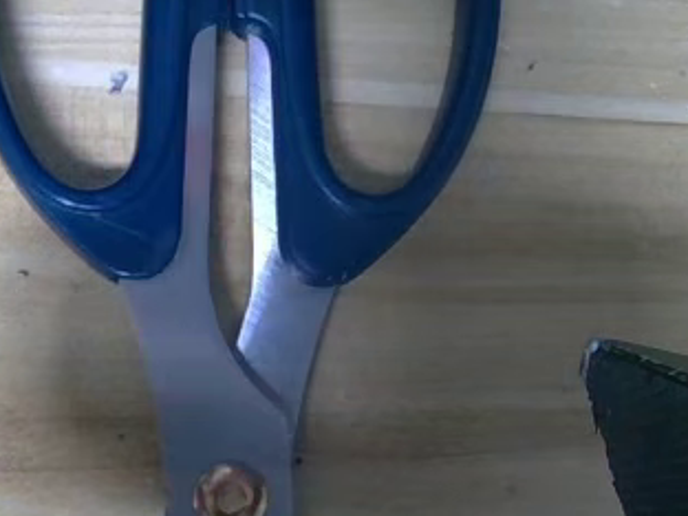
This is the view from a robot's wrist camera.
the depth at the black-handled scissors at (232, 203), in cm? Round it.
13 cm
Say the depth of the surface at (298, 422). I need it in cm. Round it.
13 cm
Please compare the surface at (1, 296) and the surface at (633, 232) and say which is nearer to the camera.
the surface at (1, 296)
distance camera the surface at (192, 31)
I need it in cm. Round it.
13 cm
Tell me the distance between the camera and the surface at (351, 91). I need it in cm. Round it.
14 cm
